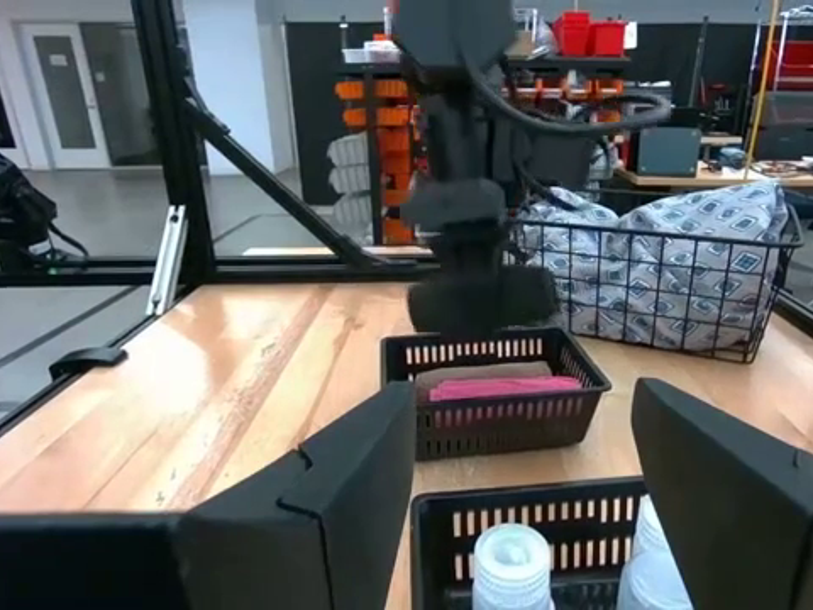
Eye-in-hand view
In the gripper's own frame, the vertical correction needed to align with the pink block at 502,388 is 13 centimetres down.
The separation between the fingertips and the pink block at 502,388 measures 28 centimetres.
